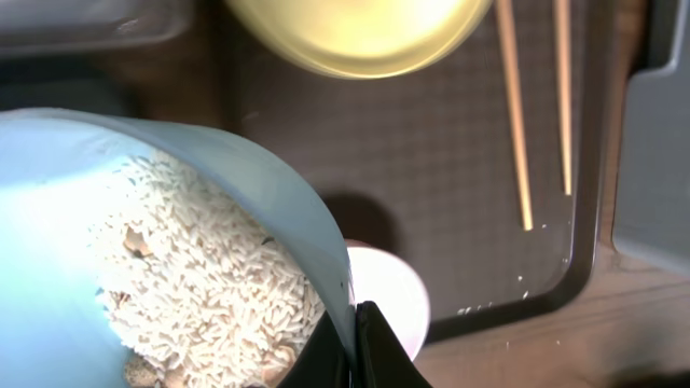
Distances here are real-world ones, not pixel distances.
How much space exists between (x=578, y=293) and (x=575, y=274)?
0.057 feet

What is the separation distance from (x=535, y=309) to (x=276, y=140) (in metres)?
0.276

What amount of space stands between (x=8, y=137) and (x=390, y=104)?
210 mm

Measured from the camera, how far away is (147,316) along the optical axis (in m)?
0.124

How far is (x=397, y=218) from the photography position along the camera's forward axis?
27.7 centimetres

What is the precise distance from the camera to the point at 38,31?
0.195 metres

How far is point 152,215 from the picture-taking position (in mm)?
114

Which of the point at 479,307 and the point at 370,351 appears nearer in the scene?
the point at 370,351

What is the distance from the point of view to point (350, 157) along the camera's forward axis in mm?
258

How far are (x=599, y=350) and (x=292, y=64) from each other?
410 millimetres

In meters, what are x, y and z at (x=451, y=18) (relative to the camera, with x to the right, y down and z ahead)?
(0.071, -0.121, 0.239)

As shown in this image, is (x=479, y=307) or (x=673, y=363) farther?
(x=673, y=363)

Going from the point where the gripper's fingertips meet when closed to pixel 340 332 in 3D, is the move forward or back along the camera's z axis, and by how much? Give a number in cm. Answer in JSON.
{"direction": "back", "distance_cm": 2.1}

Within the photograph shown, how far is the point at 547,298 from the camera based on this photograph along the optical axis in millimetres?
324

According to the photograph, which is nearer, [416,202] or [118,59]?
[118,59]

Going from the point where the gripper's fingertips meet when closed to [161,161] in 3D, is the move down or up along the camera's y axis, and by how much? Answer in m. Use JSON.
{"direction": "up", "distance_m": 0.044}

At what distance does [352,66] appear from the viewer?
234 mm

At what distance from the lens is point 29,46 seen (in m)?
0.197

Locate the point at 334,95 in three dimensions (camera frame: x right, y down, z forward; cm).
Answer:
(-0.9, -7.0, 24.5)

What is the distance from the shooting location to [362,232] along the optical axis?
10.75 inches

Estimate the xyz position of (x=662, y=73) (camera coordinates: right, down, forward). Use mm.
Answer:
(244, -94, 269)

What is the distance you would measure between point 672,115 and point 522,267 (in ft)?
0.538

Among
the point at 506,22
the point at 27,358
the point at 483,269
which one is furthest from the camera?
the point at 483,269

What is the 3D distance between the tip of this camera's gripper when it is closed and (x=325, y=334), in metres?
0.021

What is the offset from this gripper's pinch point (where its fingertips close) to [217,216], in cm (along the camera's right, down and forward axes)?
(-4.1, -2.7, 1.8)

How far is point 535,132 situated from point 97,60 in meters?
0.314

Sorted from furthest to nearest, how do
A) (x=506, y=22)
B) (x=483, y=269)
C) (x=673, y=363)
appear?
(x=673, y=363) → (x=483, y=269) → (x=506, y=22)
